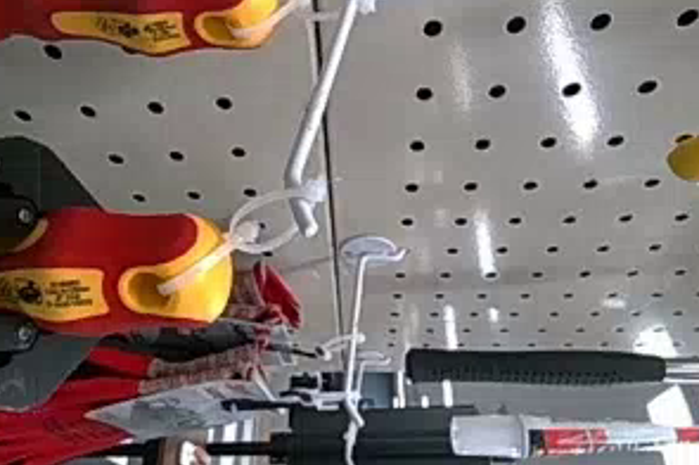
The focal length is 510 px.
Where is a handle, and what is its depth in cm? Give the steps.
Pixel: (576, 366)
Endpoints: (406, 366), (664, 370)
Span in the image = sqrt((664 - 406)^2 + (370 - 366)^2) = 258 px
Actual span ≈ 13.2 cm
Depth = focal length * actual span / span in the image = 510 * 13.2 / 258 = 26.1 cm
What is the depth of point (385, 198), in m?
0.26
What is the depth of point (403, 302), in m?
0.36
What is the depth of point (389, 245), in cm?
29.6
